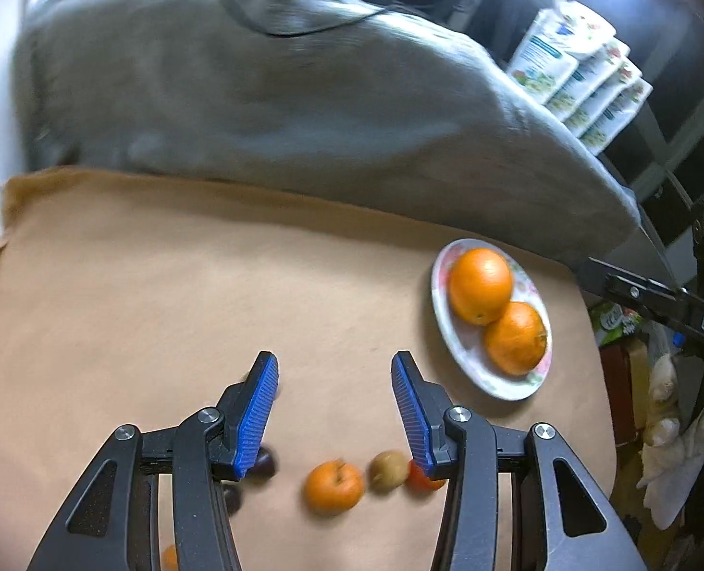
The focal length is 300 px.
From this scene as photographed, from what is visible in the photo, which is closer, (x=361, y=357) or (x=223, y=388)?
(x=223, y=388)

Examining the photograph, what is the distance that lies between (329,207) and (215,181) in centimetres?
11.3

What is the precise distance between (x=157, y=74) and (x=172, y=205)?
0.120 metres

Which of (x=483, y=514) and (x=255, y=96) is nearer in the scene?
(x=483, y=514)

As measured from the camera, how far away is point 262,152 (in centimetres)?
20.0

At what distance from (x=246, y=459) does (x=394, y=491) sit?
0.168m

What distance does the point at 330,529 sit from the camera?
5.98 inches

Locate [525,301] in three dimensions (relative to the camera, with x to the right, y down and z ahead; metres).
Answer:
(0.211, 0.019, 0.315)

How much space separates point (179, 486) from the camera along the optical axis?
0.045 metres

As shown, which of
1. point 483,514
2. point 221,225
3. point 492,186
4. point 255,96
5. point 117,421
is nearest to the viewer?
point 483,514

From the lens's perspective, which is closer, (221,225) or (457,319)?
(221,225)

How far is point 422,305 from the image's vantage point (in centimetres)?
27.6

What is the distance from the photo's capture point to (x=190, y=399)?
0.540 ft

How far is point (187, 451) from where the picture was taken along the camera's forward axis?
56 millimetres

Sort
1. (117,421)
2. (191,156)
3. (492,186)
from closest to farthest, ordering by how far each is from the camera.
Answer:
(117,421)
(191,156)
(492,186)

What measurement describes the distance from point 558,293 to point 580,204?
15.6 cm

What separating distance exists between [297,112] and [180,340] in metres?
0.184

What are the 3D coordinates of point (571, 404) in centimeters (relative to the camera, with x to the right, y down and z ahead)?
(30.0, 16.1, 29.7)

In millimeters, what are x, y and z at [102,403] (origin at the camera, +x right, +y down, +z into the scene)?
(-166, 81, 134)

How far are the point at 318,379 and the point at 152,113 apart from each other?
248mm

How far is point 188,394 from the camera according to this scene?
0.166m

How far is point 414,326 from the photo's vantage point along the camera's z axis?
261 mm

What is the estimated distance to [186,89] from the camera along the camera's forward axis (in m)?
0.153
